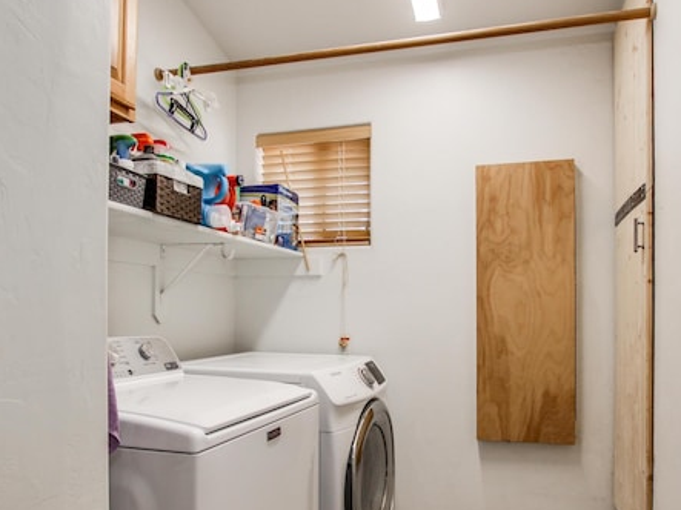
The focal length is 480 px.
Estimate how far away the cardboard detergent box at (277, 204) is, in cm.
236.1
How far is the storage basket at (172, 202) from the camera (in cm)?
155.9
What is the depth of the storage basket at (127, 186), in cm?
142.7
